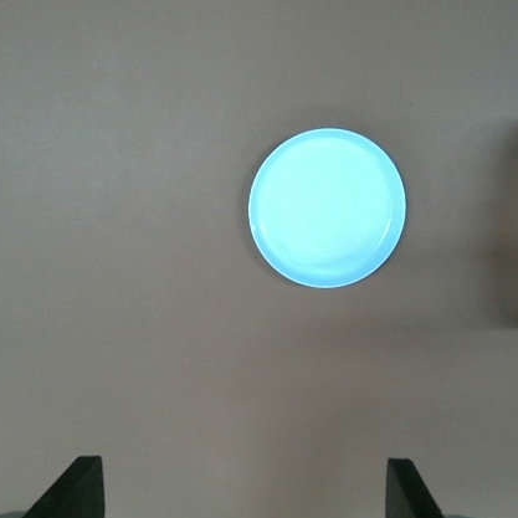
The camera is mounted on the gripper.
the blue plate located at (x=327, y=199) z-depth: 0.582 m
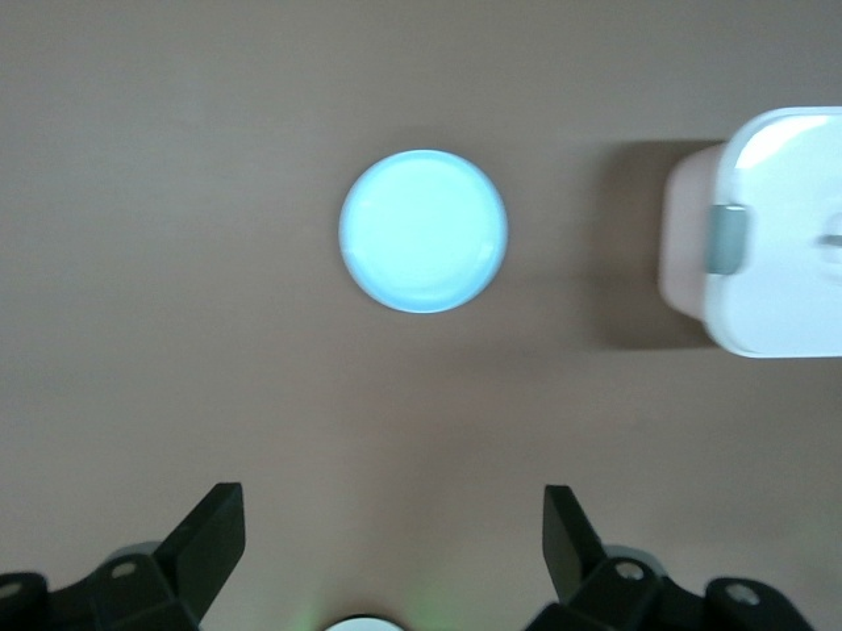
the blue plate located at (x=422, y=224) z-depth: 0.600 m
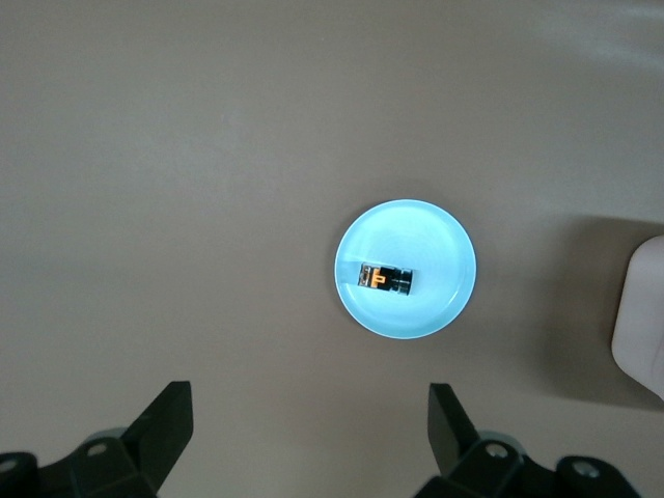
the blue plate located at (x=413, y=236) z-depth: 0.542 m
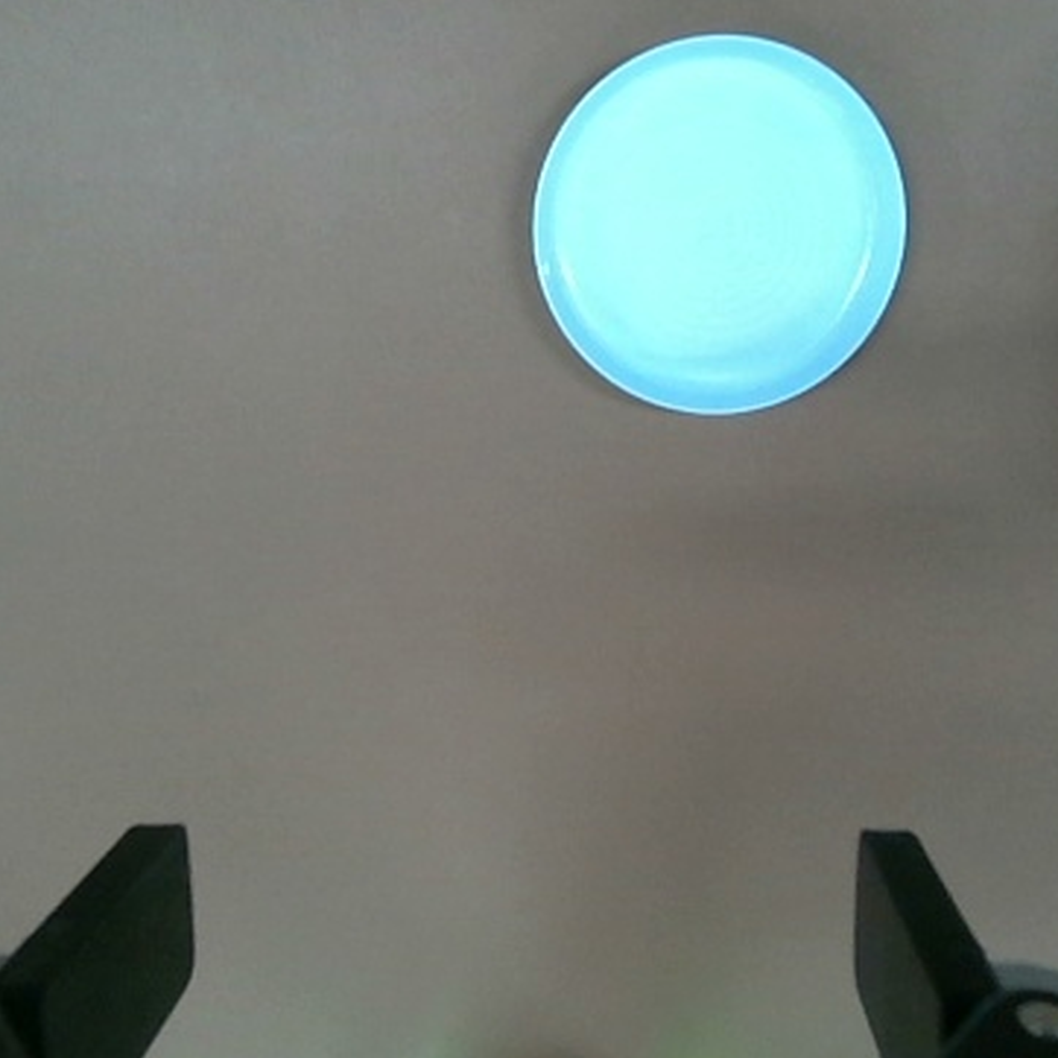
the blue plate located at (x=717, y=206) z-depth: 0.577 m
